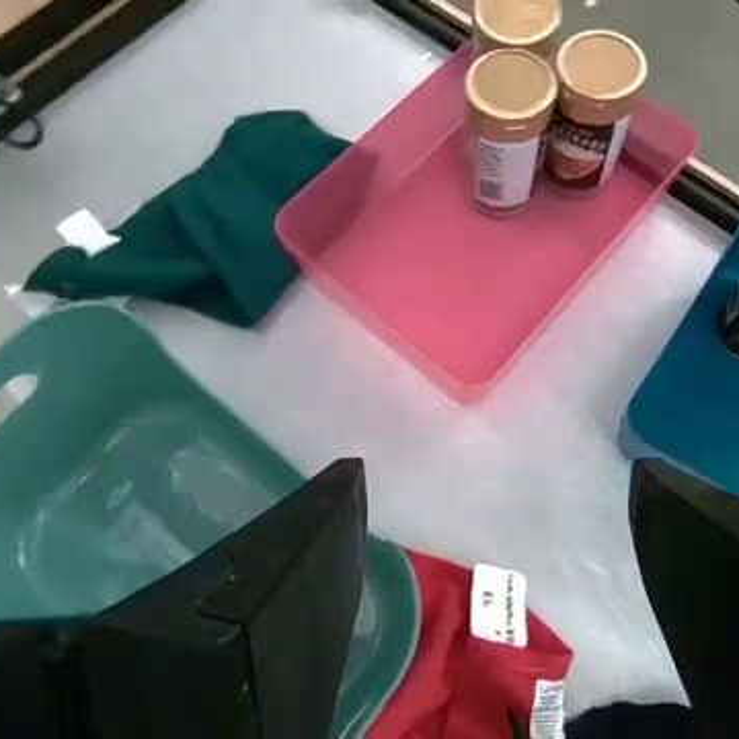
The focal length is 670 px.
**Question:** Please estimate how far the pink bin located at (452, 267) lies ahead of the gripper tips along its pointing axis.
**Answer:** 41 cm

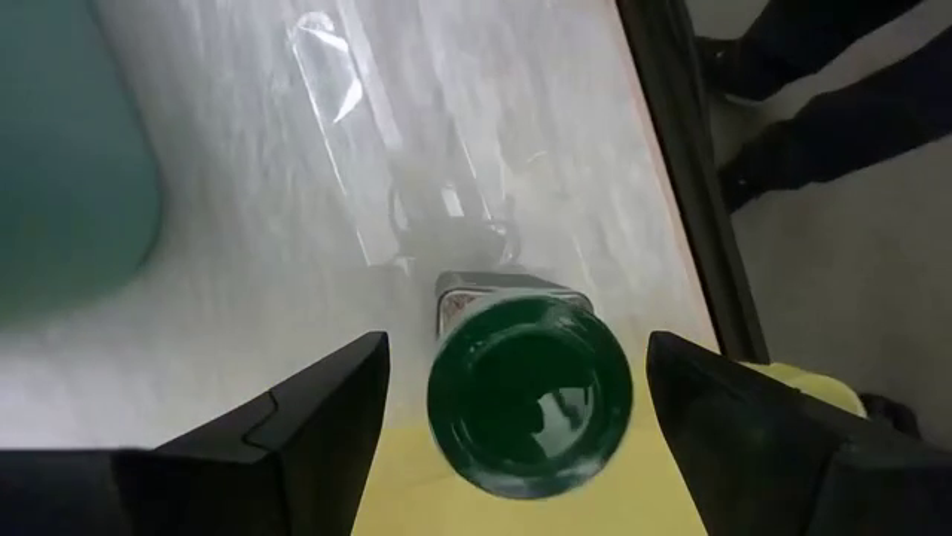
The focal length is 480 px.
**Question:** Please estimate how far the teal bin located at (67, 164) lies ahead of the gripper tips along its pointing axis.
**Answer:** 10 cm

